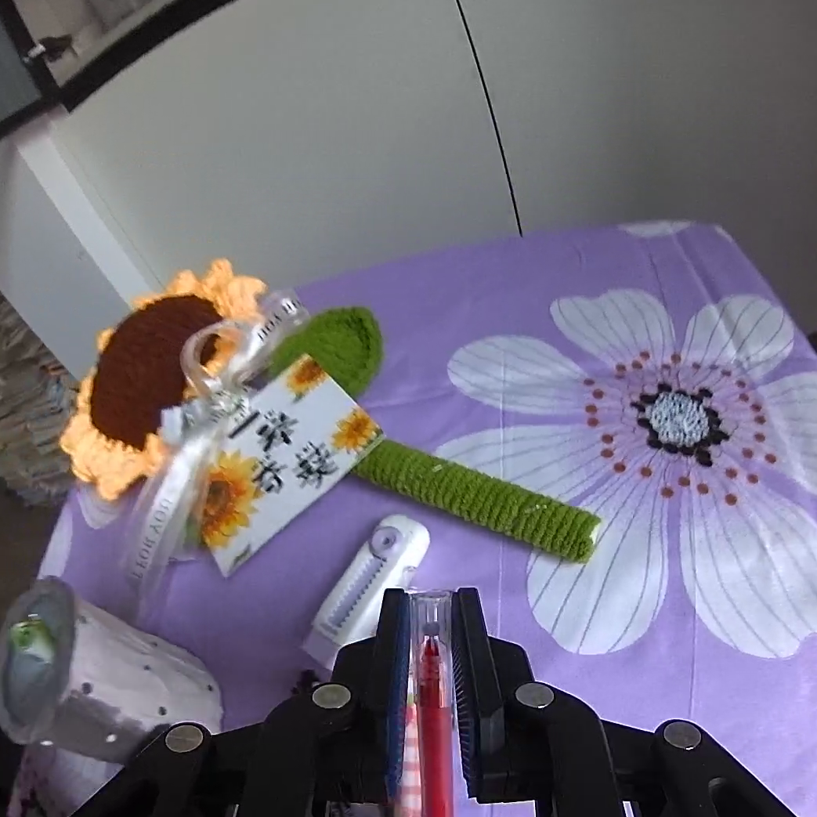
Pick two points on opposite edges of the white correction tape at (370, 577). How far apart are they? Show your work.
Real span ≈ 7.8 cm
Opposite edges: (318, 663), (415, 520)
Span in pixels = √((415 - 318)² + (663 - 520)²) = 173 px
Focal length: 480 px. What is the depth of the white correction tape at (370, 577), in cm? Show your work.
Distance = focal length · real span / span in pixels = 480 · 7.8 / 173 = 21.6 cm
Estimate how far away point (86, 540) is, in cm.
31.1
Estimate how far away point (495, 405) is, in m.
0.264
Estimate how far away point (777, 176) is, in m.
0.415
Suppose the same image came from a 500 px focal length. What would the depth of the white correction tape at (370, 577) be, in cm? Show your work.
Distance = focal length · real span / span in pixels = 500 · 7.8 / 173 = 22.5 cm
